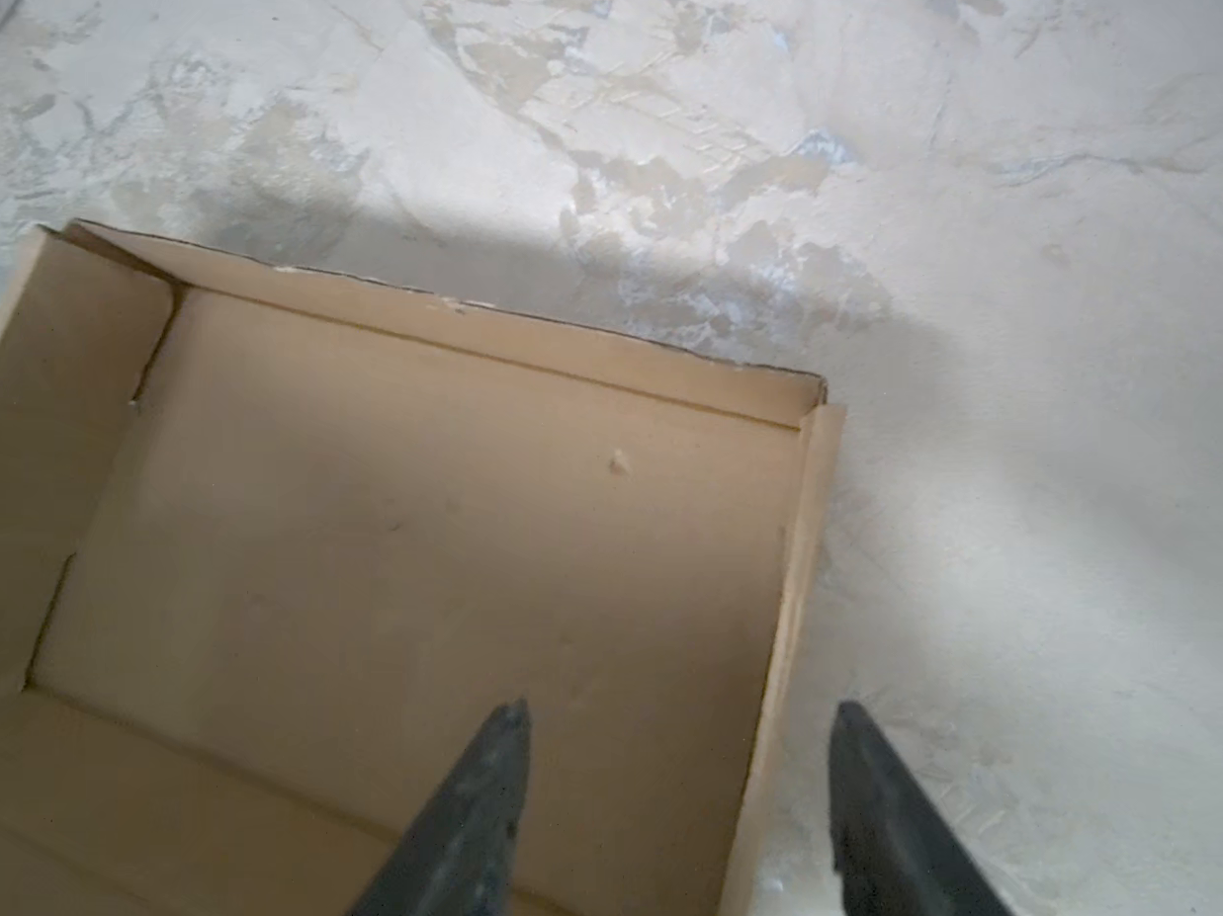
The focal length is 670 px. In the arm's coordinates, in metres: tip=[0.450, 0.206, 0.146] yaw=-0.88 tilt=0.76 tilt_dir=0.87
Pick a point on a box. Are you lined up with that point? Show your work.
Box: pixel (295, 514)
Where the gripper would land, going straight down: (735, 656)
Offset right in the image ≈ -0.165 m
Offset up in the image ≈ 0.044 m
Image right, in the arm's axes = (cos(yaw), sin(yaw)) = (cos(-0.88), sin(-0.88)) = (0.637, -0.771)
Image up, in the arm's axes = (-sin(yaw), cos(yaw)) = (0.771, 0.637)
Move = offset right · image right + offset up · image up = -0.165 · (0.637, -0.771) + 0.044 · (0.771, 0.637) = (-0.071, 0.155) m
Target = tip + move = (0.450, 0.206) + (-0.071, 0.155) = (0.379, 0.361) m
Distance to move = √((-0.071)² + 0.155²) = 0.170 m
Lined up (within 0.02 m)? 0.170 ≥ 0.02, so no
